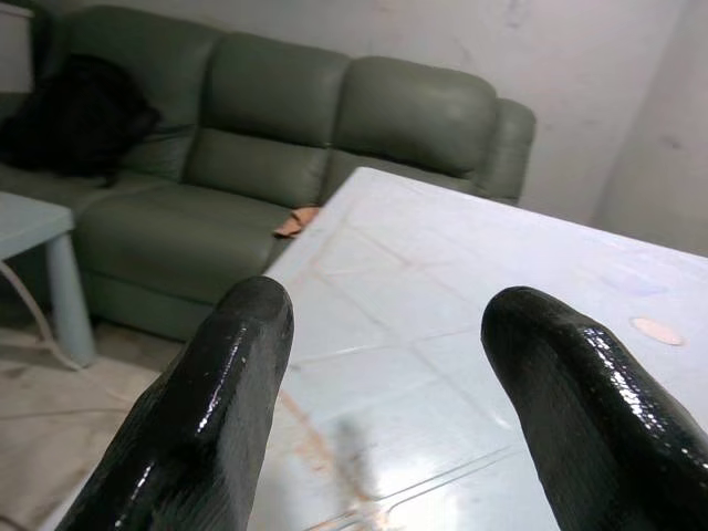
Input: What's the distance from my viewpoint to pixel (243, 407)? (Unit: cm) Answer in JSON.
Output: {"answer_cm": 6.7}
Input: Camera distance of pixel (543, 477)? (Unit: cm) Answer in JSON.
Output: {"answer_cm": 8.0}
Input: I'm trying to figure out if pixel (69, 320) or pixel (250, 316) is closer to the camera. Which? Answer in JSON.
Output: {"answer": "pixel (250, 316)"}
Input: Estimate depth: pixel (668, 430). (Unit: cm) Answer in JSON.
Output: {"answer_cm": 5.8}
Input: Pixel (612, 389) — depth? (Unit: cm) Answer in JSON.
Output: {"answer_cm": 6.4}
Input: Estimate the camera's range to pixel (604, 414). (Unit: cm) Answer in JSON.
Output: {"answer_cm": 6.2}
